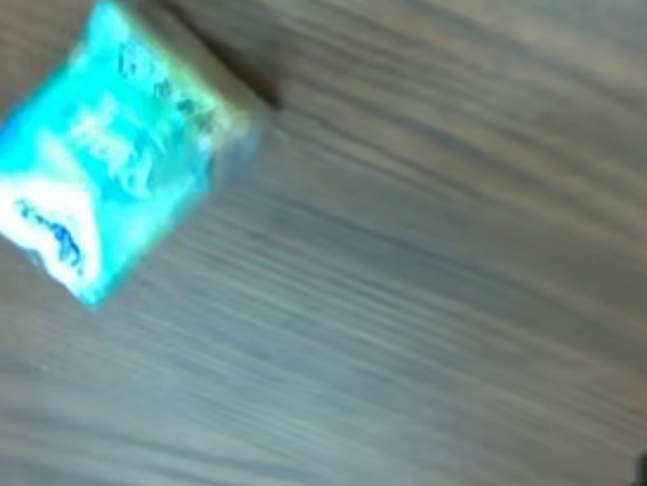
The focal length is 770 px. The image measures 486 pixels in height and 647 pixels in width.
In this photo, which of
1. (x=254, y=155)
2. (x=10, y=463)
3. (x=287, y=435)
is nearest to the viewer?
(x=254, y=155)

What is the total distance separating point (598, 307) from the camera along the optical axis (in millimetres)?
225

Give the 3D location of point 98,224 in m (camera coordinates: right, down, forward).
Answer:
(-0.059, -0.005, 0.203)

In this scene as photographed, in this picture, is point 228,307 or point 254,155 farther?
point 228,307

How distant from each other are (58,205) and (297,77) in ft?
0.239

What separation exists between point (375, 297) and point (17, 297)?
117 mm

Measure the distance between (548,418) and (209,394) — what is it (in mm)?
108

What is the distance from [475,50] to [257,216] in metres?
0.079

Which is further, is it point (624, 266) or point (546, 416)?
point (546, 416)

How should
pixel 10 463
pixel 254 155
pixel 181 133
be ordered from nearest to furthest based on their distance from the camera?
pixel 181 133 → pixel 254 155 → pixel 10 463

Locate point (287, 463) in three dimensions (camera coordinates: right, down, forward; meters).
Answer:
(-0.012, 0.074, 0.262)

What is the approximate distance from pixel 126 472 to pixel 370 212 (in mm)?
132

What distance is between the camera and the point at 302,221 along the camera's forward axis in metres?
0.227

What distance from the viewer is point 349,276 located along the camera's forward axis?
0.232 meters

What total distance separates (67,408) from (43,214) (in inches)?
3.49

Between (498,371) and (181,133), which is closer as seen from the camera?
(181,133)

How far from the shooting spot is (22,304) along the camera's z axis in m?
0.252

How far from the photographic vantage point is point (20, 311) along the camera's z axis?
253 mm

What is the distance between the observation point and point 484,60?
202 mm

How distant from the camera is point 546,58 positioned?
0.654 ft

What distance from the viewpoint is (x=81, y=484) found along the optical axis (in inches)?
10.96

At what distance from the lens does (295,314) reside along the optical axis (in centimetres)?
24.0

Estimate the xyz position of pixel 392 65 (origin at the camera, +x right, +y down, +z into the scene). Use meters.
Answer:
(0.019, -0.048, 0.205)
